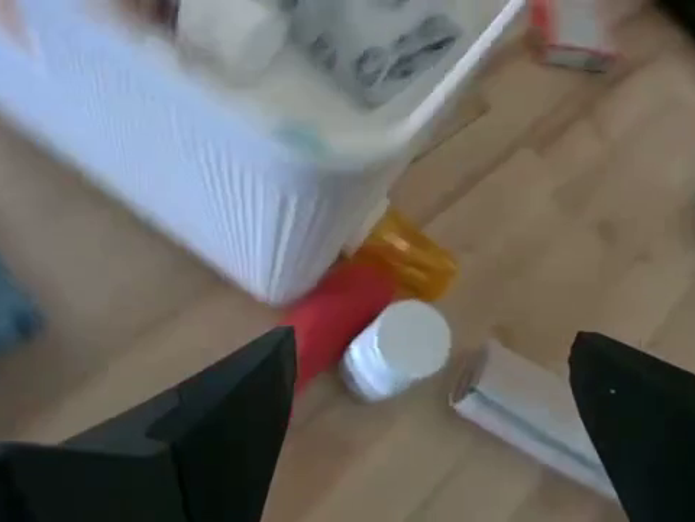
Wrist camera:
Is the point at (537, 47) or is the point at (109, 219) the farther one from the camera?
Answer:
The point at (537, 47).
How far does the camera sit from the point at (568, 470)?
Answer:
0.283 m.
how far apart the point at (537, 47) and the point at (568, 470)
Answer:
0.381 m.
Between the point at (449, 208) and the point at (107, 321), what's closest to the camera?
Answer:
The point at (107, 321).
